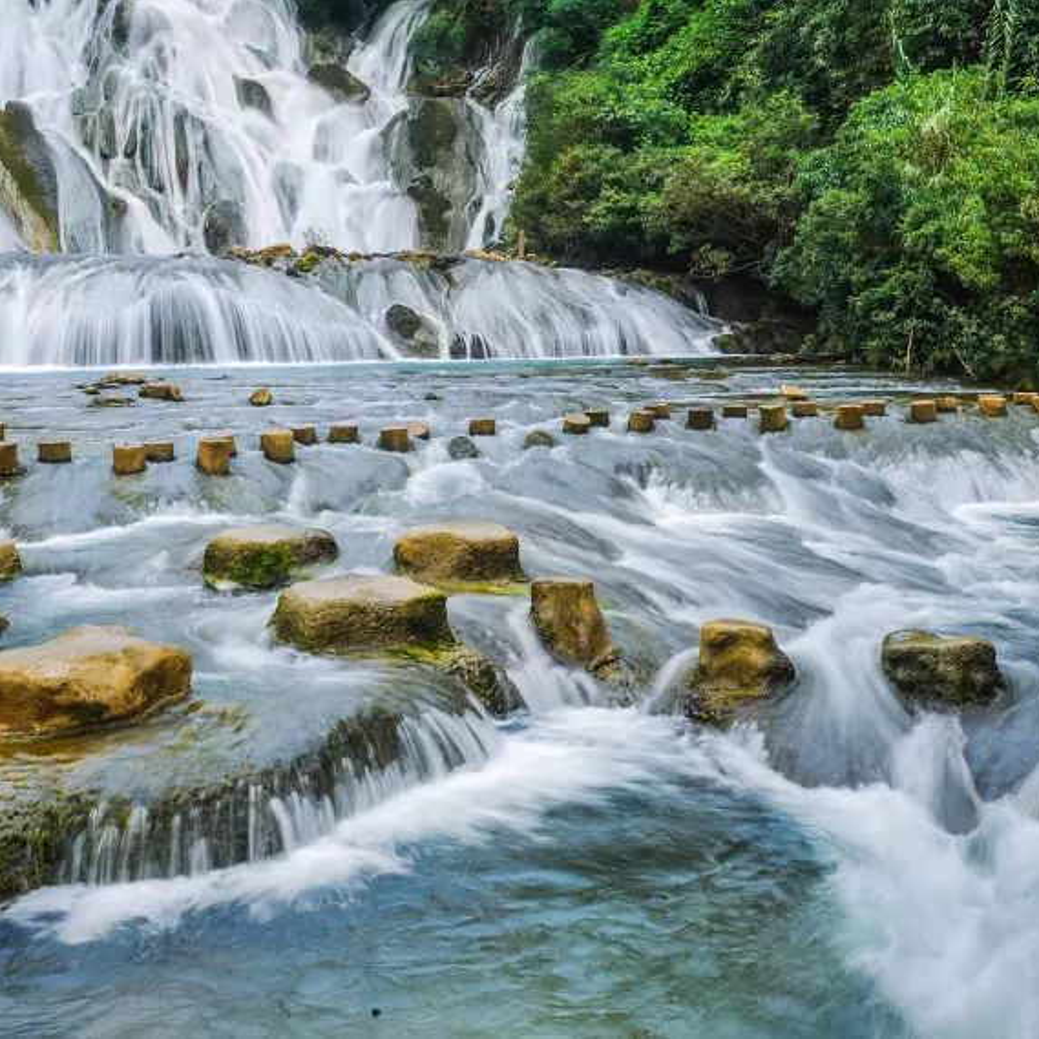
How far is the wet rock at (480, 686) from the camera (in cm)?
392.0
